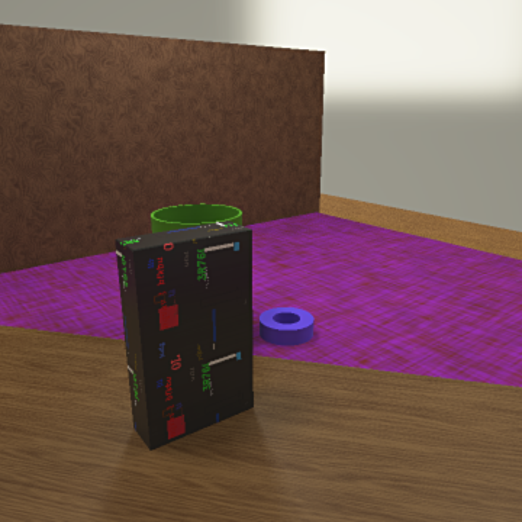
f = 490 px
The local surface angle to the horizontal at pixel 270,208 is 90°.
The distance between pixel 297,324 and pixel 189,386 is 8 inches.
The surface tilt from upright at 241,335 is 0°.
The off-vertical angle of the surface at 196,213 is 0°.
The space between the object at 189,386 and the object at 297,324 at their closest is 4 inches.
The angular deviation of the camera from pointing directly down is 72°.
